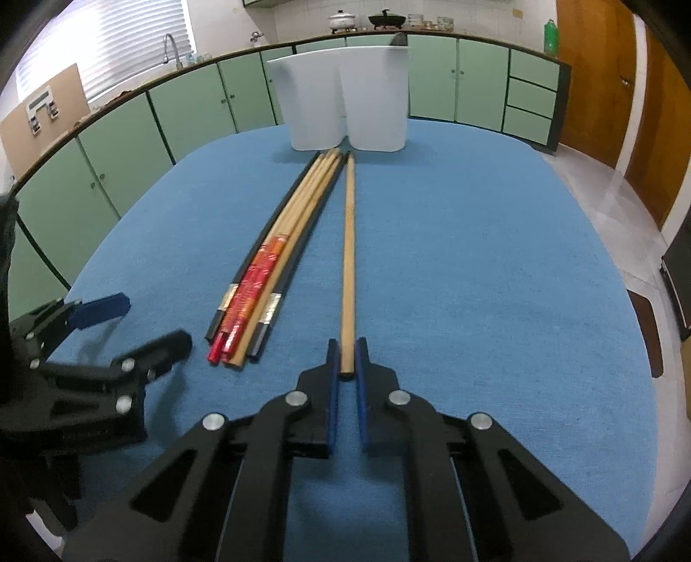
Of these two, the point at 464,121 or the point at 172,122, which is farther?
the point at 464,121

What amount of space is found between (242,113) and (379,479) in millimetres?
1902

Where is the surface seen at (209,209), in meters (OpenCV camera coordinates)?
(-0.136, -0.073, 0.231)

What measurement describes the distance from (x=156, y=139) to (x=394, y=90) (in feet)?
4.59

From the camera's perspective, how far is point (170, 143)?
104.6 cm

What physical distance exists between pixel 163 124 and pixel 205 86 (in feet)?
1.15

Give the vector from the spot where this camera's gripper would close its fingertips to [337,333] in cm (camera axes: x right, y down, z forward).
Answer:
(-0.6, -1.1, 0.5)

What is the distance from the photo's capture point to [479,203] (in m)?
0.19

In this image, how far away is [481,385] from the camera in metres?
0.11

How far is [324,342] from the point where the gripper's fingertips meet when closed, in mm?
14

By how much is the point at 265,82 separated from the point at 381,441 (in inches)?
83.81

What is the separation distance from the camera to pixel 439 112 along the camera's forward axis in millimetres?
1596

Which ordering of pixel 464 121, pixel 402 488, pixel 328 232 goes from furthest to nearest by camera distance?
pixel 464 121 > pixel 328 232 > pixel 402 488

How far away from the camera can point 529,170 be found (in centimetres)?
23.2

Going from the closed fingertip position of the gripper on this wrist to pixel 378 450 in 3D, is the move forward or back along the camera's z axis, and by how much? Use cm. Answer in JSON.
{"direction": "back", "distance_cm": 6.6}

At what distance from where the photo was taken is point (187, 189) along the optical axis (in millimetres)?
275

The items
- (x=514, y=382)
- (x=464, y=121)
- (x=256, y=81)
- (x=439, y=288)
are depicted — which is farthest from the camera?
(x=464, y=121)

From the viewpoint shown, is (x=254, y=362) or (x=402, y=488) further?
(x=254, y=362)

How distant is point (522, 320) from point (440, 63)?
199.9 cm

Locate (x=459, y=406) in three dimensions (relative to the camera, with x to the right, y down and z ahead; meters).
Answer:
(0.051, 0.056, 0.103)

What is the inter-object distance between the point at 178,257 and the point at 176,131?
1409 mm

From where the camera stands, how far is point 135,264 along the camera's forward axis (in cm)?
19.5

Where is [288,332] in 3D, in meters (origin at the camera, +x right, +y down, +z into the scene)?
(-0.031, 0.026, 0.137)

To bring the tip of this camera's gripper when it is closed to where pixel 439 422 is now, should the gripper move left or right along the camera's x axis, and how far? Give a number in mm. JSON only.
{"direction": "right", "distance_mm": 25}

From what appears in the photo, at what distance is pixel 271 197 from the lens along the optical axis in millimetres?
225

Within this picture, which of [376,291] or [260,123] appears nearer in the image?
[376,291]

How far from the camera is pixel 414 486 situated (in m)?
0.04
